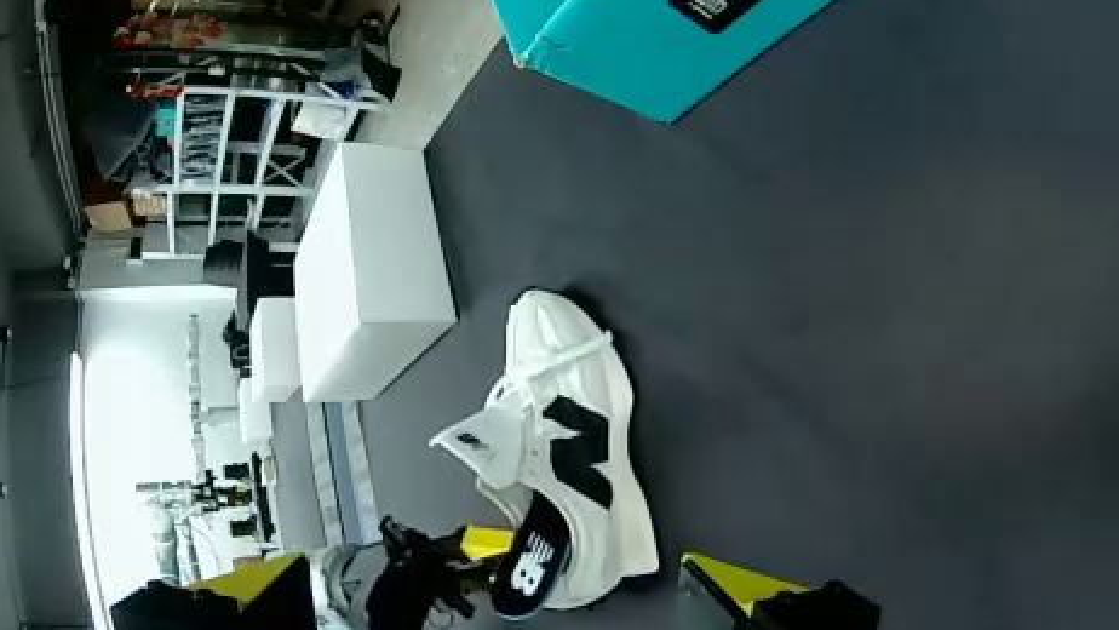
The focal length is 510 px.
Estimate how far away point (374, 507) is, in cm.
103.5
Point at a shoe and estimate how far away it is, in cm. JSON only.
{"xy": [543, 449], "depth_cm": 40.0}
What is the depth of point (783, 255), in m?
0.302
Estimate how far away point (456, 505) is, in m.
0.716
